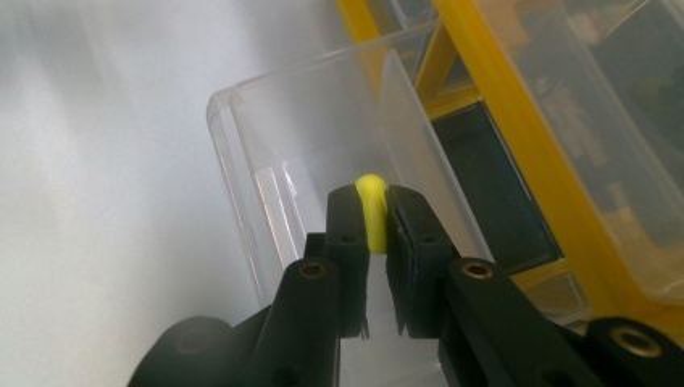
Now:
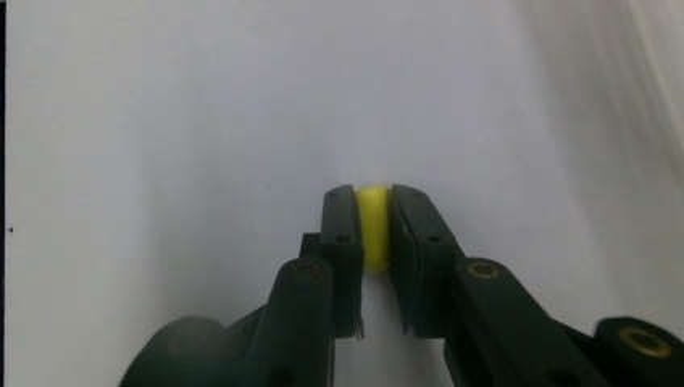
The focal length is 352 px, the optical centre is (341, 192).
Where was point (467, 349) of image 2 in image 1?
on the gripper
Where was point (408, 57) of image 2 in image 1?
[180, 283]
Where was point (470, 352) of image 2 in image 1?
on the gripper
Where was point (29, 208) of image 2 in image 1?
out of view
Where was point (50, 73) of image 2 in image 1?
out of view
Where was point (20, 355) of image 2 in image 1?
out of view
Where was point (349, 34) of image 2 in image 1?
[146, 273]
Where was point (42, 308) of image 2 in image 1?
out of view
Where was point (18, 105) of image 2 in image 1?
out of view
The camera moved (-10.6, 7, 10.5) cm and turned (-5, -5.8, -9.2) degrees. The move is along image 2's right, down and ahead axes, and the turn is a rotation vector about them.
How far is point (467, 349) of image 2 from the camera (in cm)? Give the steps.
In image 1: it moves with the camera, so can't triangulate
Depth ≈ 6.5 cm
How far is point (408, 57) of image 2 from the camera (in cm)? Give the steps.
In image 1: (180, 283)
Lens distortion: small
With the camera's turn undone = (180, 283) rotated by (5, 5.8, 9.2) degrees = (214, 226)
Parallax in x = 214 - 408 = -194 px
Pixels from centre = 214 - 341 = -127 px
Depth = (focal length × move right - pixels from centre × move ahead) / parallax = (352 × (-10.6) - (-127) × 10.5) / (-194) = (-3731.2 - (-1333.5)) / (-194) = -2397.7 / (-194) = 12.4 cm
